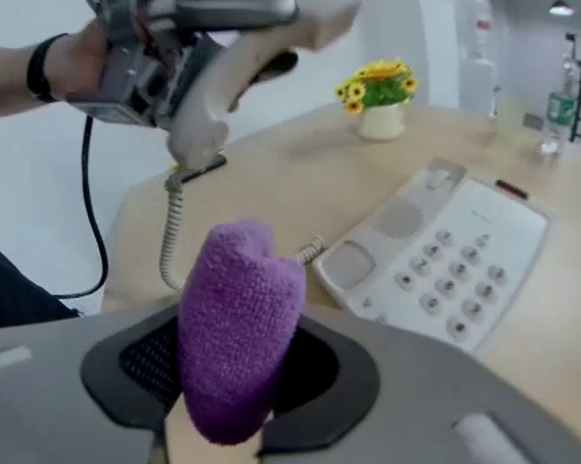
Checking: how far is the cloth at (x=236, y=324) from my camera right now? Its depth is about 7.3 cm.
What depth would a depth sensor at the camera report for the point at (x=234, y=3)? Roughly 7.8 cm.
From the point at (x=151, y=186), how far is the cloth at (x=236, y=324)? About 61.7 cm, straight-line.
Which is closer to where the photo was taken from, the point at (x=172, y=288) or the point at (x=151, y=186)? Looks like the point at (x=172, y=288).
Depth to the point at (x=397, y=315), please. Estimated at 16.8 cm.
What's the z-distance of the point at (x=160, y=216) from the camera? 38.7 cm.
